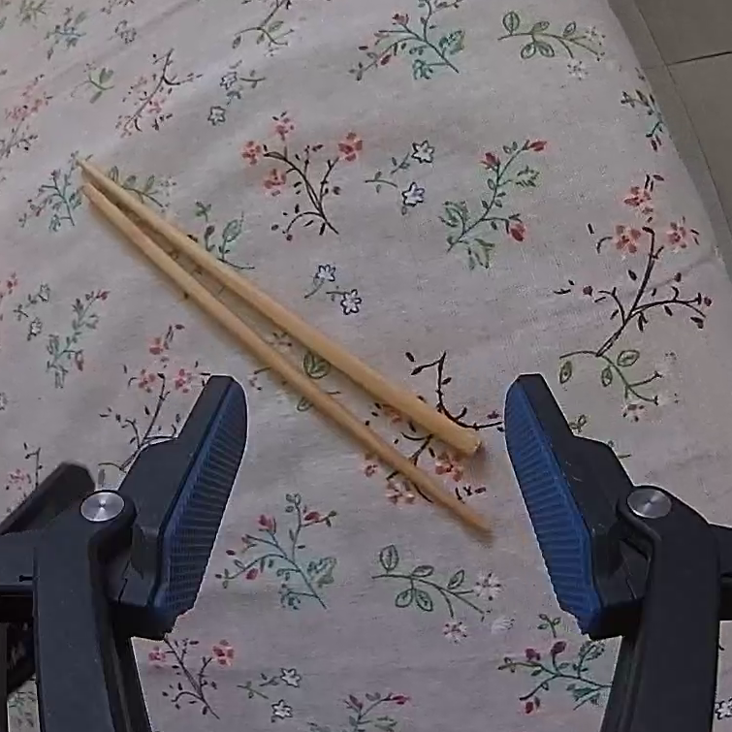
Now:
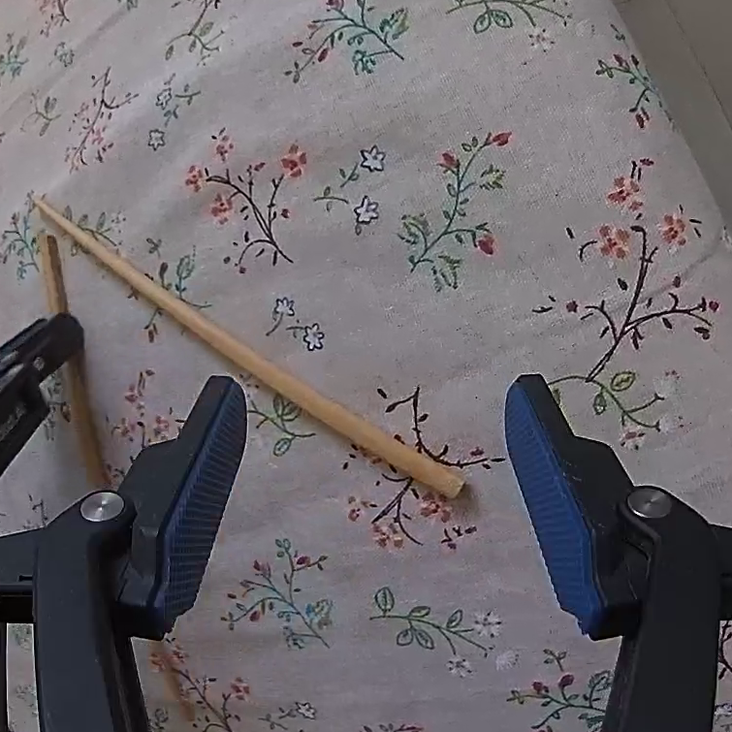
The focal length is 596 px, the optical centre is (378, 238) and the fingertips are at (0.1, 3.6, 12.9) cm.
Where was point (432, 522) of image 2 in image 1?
[444, 481]
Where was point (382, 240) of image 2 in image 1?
[424, 221]
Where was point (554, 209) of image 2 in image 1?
[578, 208]
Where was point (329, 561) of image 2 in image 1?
[338, 517]
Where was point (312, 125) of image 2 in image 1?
[370, 117]
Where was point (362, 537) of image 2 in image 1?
[374, 493]
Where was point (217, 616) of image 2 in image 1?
[212, 572]
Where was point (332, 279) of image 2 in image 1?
[374, 251]
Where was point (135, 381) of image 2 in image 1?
[162, 334]
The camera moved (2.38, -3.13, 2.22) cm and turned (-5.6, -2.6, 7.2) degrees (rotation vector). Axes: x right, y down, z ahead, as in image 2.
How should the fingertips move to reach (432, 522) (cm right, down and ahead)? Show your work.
Match in image 1: (444, 481)
Lens distortion: too large to triangulate
Estimated depth ≈ 17.7 cm
Right of the camera ≈ 1.7 cm
Down from the camera ≈ 9.2 cm
From the fingertips = (right, down, depth) − fingertips = (1.7, 9.2, 17.7) − (0.1, 3.6, 12.9) = (1.6, 5.6, 4.8) cm
Would closing now pinch that exact spot? no
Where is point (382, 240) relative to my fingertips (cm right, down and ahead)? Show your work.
Match in image 1: (424, 221)
Lens distortion: small
Without the rotation = (424, 221) rotated by (5.6, 2.6, -7.2) degrees = (446, 155)
Disparity in y = 155 − 240 = -85 px
Pixels from centre = 155 − 238 = -83 px
Depth = (focal length × move down − pixels from centre × move ahead) / disparity = (596 × (-3.13) − (-83) × 2.22) / (-85) = (-1865.48 − (-184.26)) / (-85) = -1681.22 / (-85) = 19.8 cm
Right of the camera = (x − centre x) × depth / focal length = (382 − 378) × 19.8 / 596 = 0.1 cm
Down from the camera = (y − centre y) × depth / focal length = (240 − 238) × 19.8 / 596 = 0.1 cm
From the fingertips = (right, down, depth) − fingertips = (0.1, 0.1, 19.8) − (0.1, 3.6, 12.9) = (0.0, -3.5, 6.9) cm
Would closing now pinch that exact spot? no
